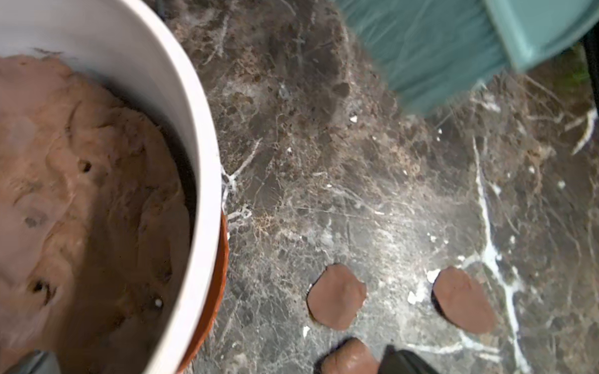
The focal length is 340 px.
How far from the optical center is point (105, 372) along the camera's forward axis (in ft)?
0.429

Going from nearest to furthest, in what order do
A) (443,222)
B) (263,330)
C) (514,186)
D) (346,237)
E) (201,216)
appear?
1. (201,216)
2. (263,330)
3. (346,237)
4. (443,222)
5. (514,186)

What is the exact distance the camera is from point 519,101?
1.242 ft

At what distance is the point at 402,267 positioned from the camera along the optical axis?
302mm

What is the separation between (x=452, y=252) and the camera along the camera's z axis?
1.039 ft

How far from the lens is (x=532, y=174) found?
357 mm

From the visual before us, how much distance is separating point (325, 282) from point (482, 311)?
12.3 cm

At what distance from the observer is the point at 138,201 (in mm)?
155

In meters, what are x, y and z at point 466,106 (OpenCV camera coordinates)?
(0.150, -0.072, 0.363)

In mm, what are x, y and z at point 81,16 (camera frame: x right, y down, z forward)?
(-102, -75, 138)

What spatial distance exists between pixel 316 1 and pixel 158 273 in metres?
0.316

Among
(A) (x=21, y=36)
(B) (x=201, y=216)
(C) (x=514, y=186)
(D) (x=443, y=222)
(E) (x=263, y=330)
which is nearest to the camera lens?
(B) (x=201, y=216)

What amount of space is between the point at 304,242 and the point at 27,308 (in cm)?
20.0

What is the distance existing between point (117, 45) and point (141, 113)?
3.6cm

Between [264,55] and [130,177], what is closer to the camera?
[130,177]

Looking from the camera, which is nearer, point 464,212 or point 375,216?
point 375,216

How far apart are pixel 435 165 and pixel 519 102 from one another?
4.38 inches

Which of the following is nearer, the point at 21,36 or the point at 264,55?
the point at 21,36

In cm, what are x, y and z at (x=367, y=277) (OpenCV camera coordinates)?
(4.9, 6.7, 29.3)

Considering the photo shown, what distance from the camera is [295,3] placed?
1.163ft

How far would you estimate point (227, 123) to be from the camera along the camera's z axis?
0.299 m

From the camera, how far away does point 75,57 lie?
16.5 centimetres

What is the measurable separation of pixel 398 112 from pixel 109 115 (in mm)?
262
